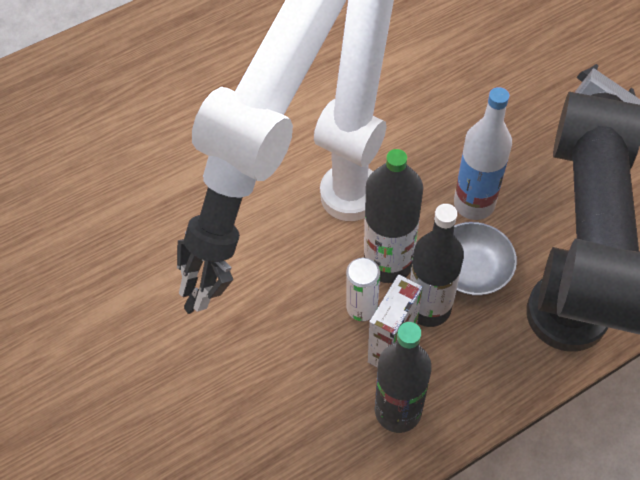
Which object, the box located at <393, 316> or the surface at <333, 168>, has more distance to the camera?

The surface at <333, 168>.

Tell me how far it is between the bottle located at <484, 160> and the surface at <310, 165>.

Approx. 0.36 m.

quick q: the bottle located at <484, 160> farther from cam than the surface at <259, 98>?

Yep.

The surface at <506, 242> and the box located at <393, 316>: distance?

Approx. 0.32 m.

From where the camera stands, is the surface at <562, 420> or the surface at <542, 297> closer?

The surface at <542, 297>.

